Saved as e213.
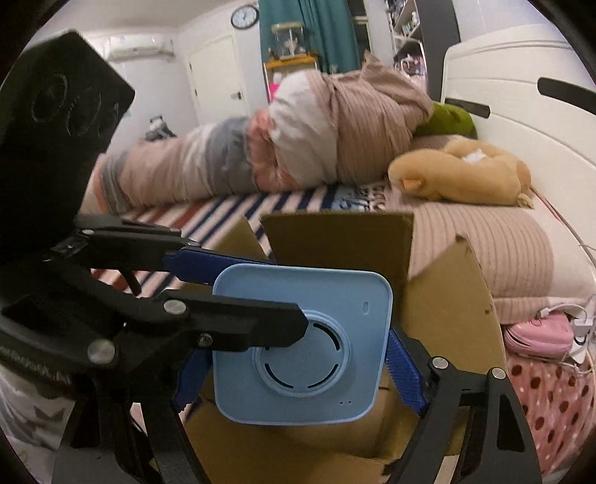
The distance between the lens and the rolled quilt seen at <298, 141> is 51.6 cm.
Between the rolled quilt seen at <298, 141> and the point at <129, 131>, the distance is 262.7 cm.
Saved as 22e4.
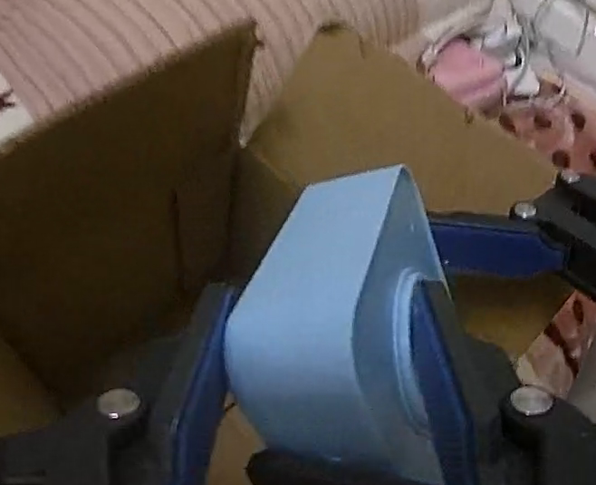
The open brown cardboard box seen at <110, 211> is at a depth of 20.1 cm.
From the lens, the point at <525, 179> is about 20.1 cm away.
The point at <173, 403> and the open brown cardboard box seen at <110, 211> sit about 13.1 cm from each other.
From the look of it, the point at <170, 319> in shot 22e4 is 30.5 cm from the camera.
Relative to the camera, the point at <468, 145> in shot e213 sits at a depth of 39.6 cm.
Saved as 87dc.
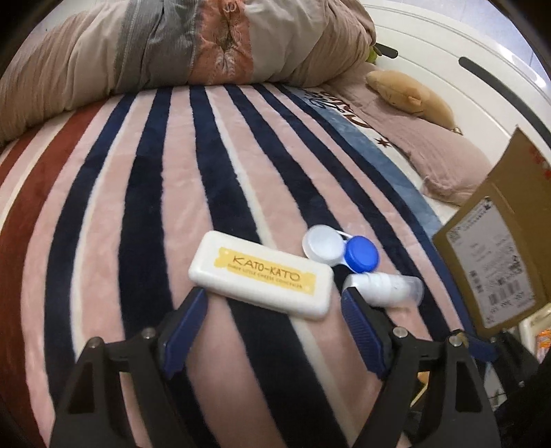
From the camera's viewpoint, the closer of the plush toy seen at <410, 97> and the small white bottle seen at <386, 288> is the small white bottle.
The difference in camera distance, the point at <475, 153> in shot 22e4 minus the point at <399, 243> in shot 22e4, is 7.8 cm.
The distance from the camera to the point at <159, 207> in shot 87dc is 13.8 cm.
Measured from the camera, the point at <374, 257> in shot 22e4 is 11.5 cm away.
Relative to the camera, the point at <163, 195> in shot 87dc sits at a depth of 14.6 cm.
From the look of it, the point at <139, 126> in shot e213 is 195.9 cm from the camera.
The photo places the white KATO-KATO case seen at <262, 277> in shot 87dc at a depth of 11.2 cm.
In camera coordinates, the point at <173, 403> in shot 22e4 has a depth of 8.6 cm.
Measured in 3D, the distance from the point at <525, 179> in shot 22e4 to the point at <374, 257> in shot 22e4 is 11.5 cm.
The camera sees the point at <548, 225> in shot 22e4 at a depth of 15.3 cm.
